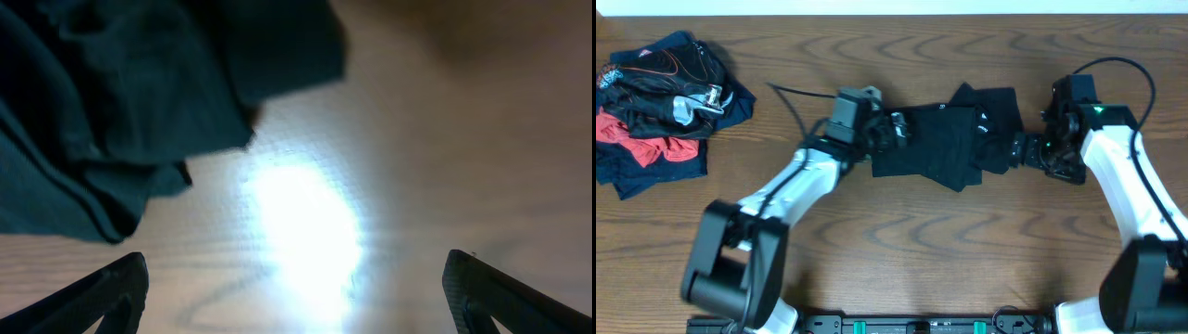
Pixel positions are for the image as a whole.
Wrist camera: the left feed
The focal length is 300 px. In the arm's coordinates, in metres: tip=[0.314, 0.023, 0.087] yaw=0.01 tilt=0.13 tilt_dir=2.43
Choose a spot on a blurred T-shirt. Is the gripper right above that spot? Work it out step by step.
Blurred T-shirt: pixel (111, 122)
Going straight down, the gripper lands at: (310, 169)
Offset right in the image ≈ -0.104 m
Offset up in the image ≈ 0.032 m
Image right, in the arm's axes = (cos(yaw), sin(yaw)) = (cos(0.01), sin(0.01)) = (1.000, 0.010)
Image up, in the arm's axes = (-sin(yaw), cos(yaw)) = (-0.010, 1.000)
Move = offset right × image right + offset up × image up = -0.104 × (1.000, 0.010) + 0.032 × (-0.010, 1.000) = (-0.104, 0.031) m
Target = tip + move = (0.314, 0.023) + (-0.104, 0.031) = (0.210, 0.054) m
Length of the move = √((-0.104)² + 0.031²) = 0.109 m
Lined up (within 0.02 m)? 0.109 ≥ 0.02, so no
